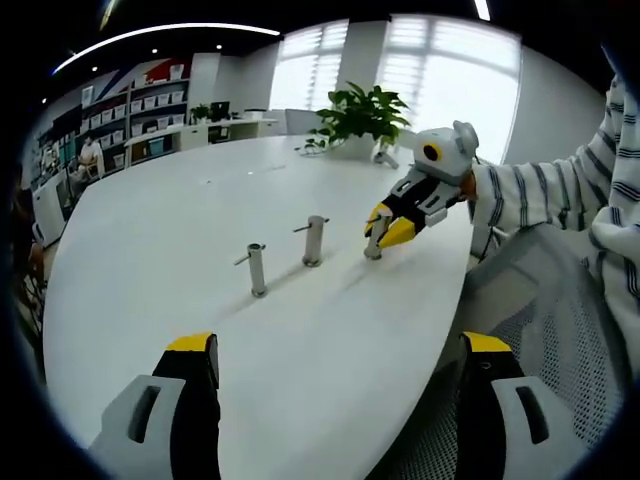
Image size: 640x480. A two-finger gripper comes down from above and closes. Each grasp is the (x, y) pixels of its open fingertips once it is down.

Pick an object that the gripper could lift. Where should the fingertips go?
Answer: [[233, 272], [272, 272]]

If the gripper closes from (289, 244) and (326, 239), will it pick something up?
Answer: Yes

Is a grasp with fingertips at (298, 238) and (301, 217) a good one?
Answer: No

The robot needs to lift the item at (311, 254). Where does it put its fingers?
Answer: [[296, 237], [327, 245]]

